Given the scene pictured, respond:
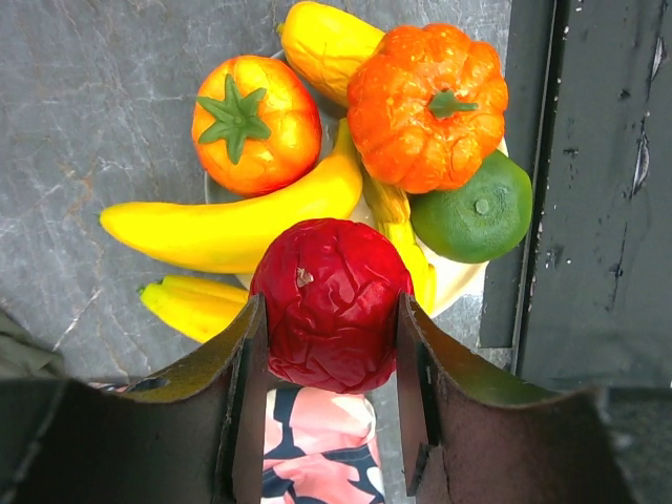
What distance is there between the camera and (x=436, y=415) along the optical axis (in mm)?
88

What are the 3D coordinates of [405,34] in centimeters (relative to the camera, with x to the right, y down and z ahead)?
(2.9, -10.0, 18.6)

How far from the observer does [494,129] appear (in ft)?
0.627

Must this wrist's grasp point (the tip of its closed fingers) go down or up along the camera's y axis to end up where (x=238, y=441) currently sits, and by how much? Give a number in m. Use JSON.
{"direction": "down", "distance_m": 0.022}

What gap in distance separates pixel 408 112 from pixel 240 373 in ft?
0.453

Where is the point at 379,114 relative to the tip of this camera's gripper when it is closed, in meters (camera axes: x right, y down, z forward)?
(0.019, -0.082, 0.038)

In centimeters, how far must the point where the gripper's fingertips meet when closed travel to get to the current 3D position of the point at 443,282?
16.7

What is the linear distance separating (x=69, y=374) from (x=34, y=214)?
128 mm

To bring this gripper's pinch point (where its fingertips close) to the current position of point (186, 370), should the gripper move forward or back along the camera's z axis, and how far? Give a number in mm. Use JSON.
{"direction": "back", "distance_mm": 64}

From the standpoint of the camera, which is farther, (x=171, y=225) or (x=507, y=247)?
(x=507, y=247)

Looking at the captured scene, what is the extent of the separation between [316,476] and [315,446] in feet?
0.076

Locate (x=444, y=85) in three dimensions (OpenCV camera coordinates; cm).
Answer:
(4.6, -7.6, 18.5)

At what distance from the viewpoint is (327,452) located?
0.304m

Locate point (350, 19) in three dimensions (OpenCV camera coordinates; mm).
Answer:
(5, -133, 233)

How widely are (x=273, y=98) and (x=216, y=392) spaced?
0.176m

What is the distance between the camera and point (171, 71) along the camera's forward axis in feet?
0.935

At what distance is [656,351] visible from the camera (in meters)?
0.309

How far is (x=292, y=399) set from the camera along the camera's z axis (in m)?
0.294

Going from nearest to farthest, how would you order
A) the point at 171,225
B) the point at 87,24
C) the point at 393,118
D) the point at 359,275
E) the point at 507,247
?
the point at 359,275 < the point at 393,118 < the point at 171,225 < the point at 507,247 < the point at 87,24

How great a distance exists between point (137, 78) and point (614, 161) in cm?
34.1

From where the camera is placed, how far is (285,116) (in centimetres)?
21.9

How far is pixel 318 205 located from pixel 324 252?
3.64 inches

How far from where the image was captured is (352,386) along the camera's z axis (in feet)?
0.473

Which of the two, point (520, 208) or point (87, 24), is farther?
point (87, 24)

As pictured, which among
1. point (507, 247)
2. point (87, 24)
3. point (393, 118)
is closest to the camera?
point (393, 118)

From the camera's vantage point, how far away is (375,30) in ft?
0.772

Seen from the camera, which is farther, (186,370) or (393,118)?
(393,118)
